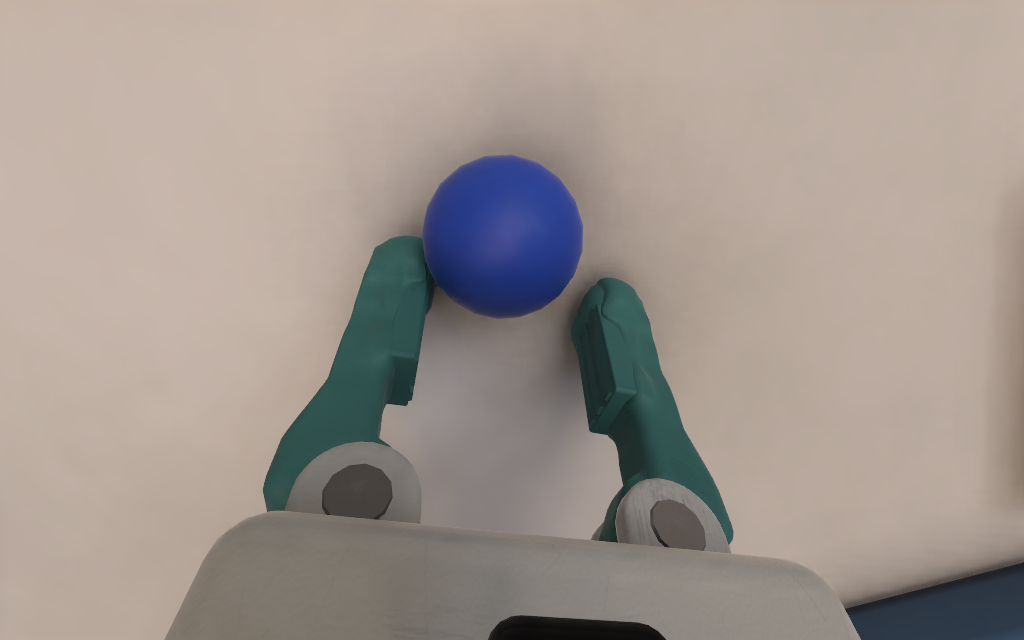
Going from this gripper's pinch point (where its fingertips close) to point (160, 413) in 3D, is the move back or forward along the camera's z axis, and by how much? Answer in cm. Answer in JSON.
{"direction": "forward", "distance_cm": 2.0}

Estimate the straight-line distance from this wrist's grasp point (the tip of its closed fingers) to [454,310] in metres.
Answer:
0.02

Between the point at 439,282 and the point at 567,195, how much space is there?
3.4 cm

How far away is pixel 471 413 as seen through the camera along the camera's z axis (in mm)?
146

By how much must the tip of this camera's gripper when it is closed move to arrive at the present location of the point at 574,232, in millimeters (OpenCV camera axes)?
(14, -11, -30)

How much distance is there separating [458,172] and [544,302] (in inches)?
1.32

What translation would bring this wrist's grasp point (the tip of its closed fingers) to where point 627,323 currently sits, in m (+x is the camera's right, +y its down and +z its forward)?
(0.030, 0.008, -0.012)

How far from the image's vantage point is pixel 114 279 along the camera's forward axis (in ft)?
0.41

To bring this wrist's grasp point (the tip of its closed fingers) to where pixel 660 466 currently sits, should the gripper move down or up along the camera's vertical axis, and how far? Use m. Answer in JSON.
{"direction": "down", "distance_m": 0.035}

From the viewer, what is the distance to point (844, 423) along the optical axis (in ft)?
0.50

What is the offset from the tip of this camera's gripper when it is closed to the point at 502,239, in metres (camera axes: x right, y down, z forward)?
(-0.001, -0.008, -0.038)

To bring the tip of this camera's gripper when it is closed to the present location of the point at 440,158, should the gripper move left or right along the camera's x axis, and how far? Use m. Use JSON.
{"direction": "left", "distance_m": 0.018}

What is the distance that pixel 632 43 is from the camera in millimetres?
105

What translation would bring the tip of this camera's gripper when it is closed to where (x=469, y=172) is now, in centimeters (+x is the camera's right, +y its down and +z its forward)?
(-0.8, -2.3, -3.2)

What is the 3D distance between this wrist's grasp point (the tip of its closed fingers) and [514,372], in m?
0.03

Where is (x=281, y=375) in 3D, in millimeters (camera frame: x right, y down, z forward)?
(-73, 18, 138)

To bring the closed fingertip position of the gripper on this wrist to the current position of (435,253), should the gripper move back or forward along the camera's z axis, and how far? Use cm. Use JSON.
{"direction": "back", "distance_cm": 3.0}

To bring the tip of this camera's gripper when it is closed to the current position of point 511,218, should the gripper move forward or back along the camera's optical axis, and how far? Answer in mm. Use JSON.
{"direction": "back", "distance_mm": 38}

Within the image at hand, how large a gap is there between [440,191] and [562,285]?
3.3cm

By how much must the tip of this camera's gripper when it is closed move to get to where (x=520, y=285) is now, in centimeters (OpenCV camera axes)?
(0.3, 0.0, -3.3)
